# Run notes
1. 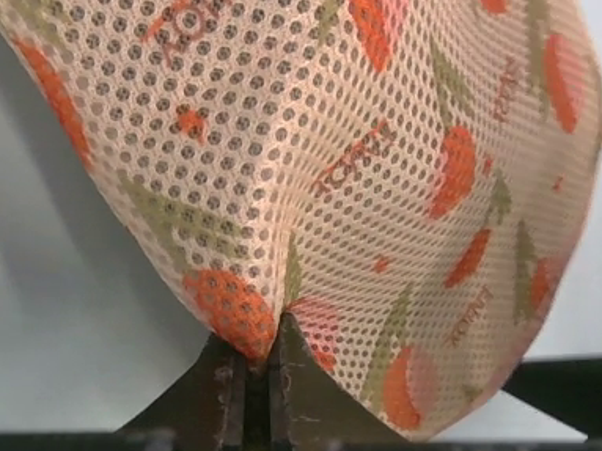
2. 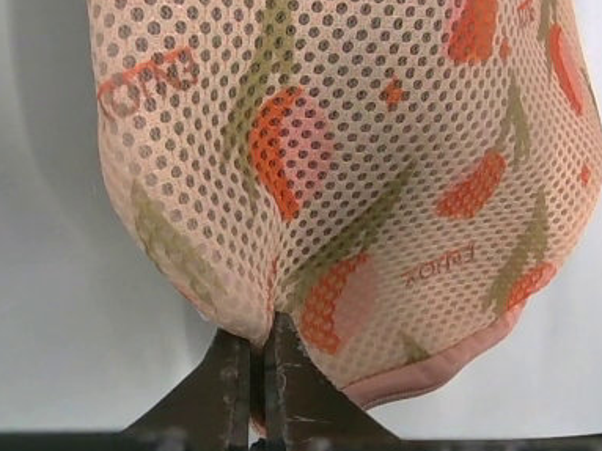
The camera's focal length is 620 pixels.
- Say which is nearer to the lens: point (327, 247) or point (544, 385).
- Point (327, 247)
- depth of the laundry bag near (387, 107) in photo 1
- 5.2 in
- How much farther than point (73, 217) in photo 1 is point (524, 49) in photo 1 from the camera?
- 2.0 in
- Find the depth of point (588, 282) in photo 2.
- 12.4 in
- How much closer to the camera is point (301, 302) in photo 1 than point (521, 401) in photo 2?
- 5.8 in
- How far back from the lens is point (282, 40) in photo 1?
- 4.1 in
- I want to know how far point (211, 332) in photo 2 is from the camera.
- 6.8 in
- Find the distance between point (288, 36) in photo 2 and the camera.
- 5.1 in
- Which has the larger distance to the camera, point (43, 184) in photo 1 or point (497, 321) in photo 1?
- Point (497, 321) in photo 1
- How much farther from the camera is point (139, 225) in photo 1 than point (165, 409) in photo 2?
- 0.9 in
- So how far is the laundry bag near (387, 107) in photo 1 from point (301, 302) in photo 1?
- 1.9 in
